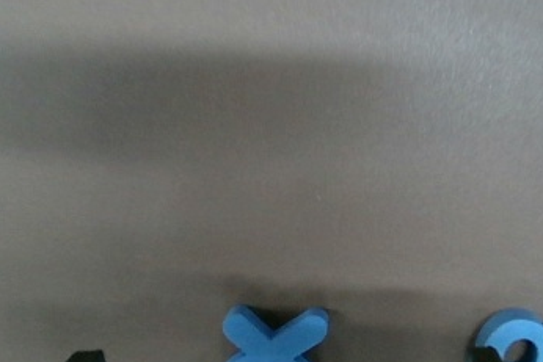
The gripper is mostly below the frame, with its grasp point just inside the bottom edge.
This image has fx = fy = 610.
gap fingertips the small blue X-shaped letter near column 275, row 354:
0.027 m.
